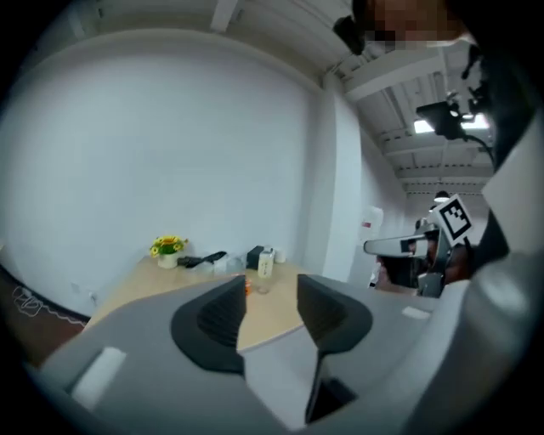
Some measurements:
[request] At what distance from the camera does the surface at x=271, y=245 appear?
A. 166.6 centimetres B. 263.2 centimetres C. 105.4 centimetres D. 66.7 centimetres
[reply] C.
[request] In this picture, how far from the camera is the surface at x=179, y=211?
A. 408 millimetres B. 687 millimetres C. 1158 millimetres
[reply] B.
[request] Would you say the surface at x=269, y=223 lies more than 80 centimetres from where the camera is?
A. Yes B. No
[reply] A.
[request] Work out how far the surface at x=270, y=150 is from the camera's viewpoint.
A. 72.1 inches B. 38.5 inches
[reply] B.
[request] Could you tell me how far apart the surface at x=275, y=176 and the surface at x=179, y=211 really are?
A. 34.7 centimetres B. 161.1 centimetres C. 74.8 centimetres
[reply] C.
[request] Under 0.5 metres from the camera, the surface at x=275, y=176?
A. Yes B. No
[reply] B.
